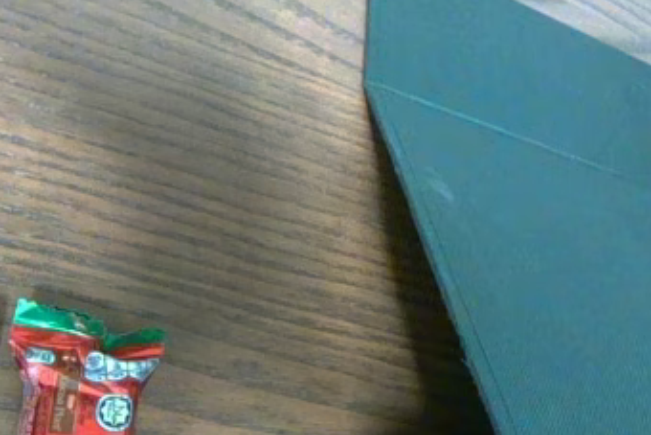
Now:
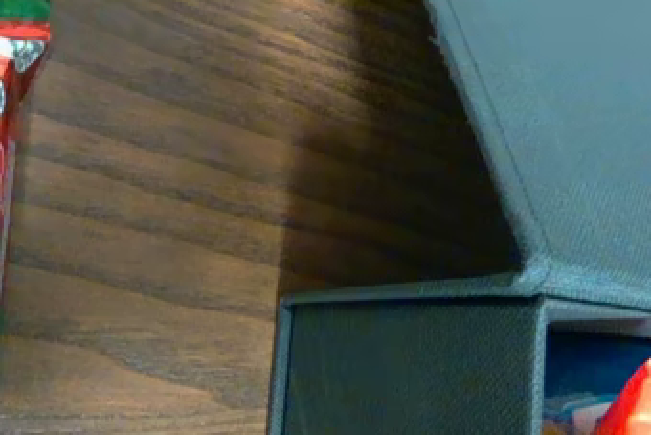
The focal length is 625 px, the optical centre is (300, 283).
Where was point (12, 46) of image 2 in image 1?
[138, 368]
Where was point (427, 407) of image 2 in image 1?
out of view
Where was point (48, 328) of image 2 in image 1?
out of view
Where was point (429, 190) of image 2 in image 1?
out of view
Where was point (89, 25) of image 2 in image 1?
[188, 332]
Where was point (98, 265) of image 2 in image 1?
out of view
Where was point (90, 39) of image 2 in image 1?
[189, 342]
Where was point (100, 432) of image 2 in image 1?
out of view
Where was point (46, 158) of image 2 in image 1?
out of view
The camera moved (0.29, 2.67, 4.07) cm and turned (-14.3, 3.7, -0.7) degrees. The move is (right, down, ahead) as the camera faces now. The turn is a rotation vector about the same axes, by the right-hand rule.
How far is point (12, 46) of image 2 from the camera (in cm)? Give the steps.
Match in image 1: (138, 368)
Lens distortion: small
Without the rotation = (138, 368) rotated by (14.3, -3.7, 0.7) degrees = (94, 209)
Parallax in y = 209 - 46 = 163 px
Pixels from centre = 209 - 283 = -74 px
Depth = (focal length * move down - pixels from centre * move ahead) / parallax = (625 * 2.67 - (-74) * 4.07) / 163 = (1668.75 - (-301.18)) / 163 = 1969.93 / 163 = 12.1 cm
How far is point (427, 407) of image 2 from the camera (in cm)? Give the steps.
Match in image 1: out of view, so can't triangulate
Estimated depth: about 11.1 cm
